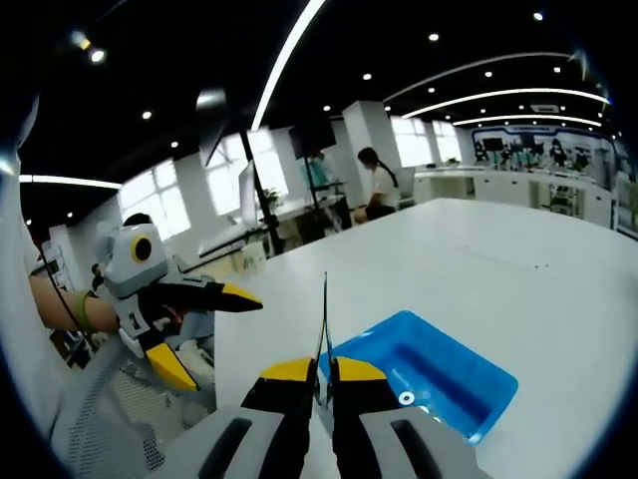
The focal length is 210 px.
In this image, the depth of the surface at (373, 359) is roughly 22.6 cm.
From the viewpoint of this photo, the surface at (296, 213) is 209.5 cm away.
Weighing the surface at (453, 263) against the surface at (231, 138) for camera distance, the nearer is the surface at (453, 263).
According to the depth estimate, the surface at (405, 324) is 22.9 cm from the camera.
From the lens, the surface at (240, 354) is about 30.0 cm away.
